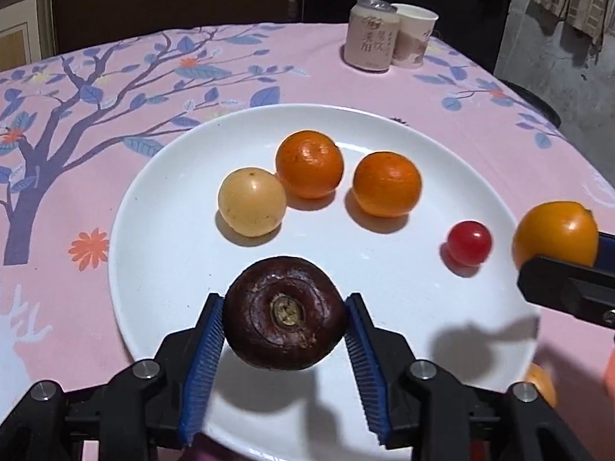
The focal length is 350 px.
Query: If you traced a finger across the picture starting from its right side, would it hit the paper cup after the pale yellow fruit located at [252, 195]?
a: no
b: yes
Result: a: no
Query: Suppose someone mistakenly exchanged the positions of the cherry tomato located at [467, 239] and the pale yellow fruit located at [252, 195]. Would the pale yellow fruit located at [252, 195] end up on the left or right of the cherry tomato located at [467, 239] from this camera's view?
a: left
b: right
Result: b: right
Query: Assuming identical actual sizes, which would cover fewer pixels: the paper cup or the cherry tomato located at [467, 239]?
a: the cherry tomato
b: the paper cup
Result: b: the paper cup
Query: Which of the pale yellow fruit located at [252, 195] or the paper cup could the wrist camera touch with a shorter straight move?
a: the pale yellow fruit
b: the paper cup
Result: a: the pale yellow fruit
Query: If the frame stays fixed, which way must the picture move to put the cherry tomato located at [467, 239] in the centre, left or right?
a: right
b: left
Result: b: left
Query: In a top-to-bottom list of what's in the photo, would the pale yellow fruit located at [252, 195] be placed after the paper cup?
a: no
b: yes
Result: b: yes
